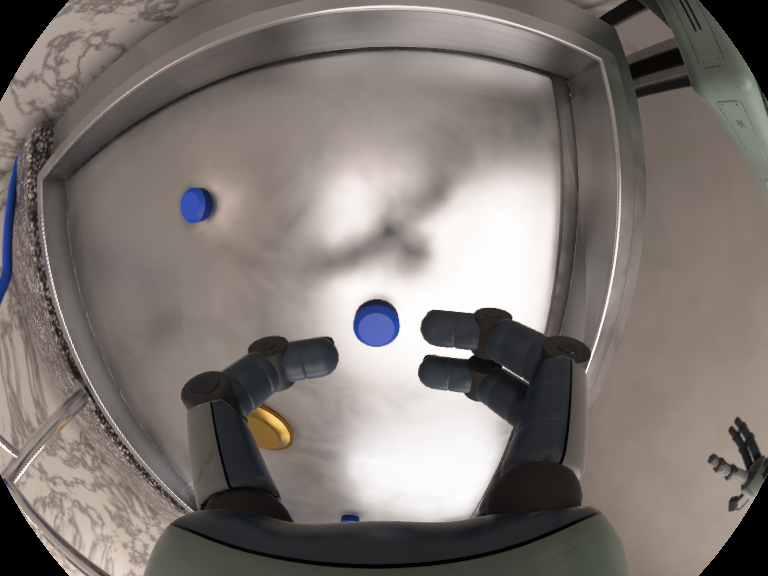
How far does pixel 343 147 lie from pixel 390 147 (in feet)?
0.103

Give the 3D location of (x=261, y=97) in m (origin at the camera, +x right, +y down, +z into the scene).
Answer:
(-0.090, -0.140, 0.137)

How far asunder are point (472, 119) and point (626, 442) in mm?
1985

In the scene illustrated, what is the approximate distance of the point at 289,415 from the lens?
227mm

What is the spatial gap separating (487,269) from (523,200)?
6.0 cm

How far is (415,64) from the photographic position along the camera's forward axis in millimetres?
133

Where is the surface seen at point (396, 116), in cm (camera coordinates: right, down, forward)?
(0.8, -11.6, 14.7)

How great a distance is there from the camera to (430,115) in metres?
0.147

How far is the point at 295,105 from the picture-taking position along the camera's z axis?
14.2 cm

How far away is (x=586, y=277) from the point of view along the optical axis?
6.58 inches

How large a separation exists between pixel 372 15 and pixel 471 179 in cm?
13.1

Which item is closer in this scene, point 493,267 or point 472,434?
point 493,267

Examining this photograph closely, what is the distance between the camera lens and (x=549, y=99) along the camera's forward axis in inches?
5.40

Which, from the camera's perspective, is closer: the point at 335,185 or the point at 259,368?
the point at 259,368

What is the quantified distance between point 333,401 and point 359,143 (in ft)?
0.705

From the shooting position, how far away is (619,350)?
3.692ft

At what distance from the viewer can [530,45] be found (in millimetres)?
102

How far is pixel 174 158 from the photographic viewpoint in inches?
5.76

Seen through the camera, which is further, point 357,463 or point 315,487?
point 315,487

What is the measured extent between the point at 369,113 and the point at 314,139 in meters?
0.041

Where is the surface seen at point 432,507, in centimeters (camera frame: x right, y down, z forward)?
(7.9, 35.7, 30.6)

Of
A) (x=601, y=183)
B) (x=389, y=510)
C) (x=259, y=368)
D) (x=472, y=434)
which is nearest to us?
(x=259, y=368)

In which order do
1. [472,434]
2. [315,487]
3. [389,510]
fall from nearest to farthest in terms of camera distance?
[472,434] → [315,487] → [389,510]
